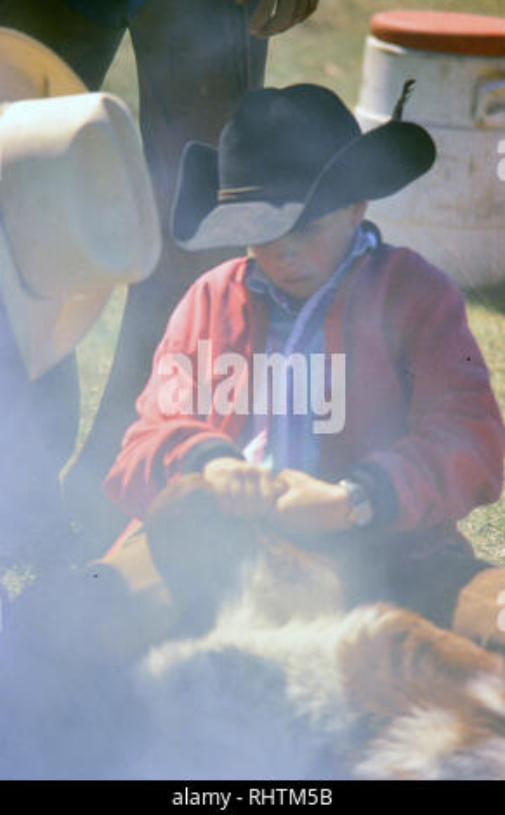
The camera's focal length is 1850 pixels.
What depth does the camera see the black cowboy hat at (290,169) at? roughly 2.19m
